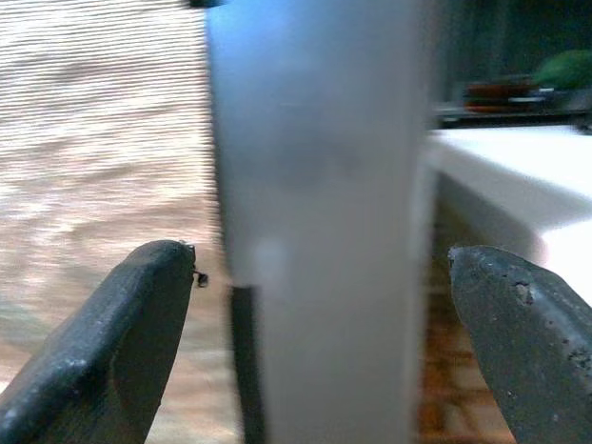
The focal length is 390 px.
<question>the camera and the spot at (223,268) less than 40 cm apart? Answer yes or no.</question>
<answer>Yes.</answer>
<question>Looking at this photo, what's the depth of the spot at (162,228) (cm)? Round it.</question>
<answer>It's about 17 cm away.</answer>
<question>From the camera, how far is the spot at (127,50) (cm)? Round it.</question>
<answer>The spot at (127,50) sits about 15 cm away.</answer>
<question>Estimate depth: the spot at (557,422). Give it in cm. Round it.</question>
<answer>6 cm from the camera.</answer>
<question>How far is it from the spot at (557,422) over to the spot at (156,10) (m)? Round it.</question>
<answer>They're about 0.17 m apart.</answer>
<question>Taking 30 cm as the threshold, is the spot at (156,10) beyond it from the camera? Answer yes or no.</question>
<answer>No.</answer>
